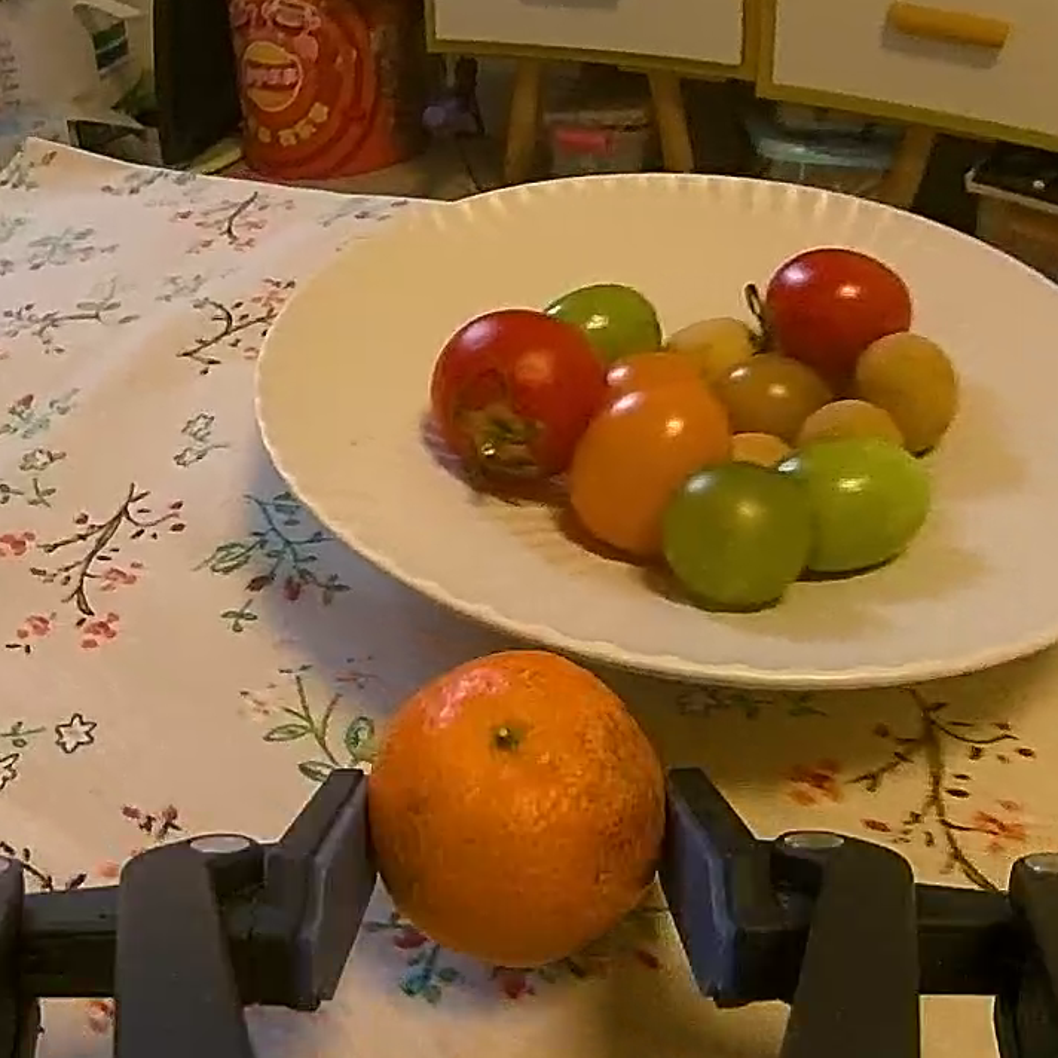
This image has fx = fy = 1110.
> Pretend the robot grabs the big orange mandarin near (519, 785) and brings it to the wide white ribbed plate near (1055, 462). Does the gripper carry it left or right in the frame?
right
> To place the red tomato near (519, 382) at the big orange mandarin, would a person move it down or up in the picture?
down
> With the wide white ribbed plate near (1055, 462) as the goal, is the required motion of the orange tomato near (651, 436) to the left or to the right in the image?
right
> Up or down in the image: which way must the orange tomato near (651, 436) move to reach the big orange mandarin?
down
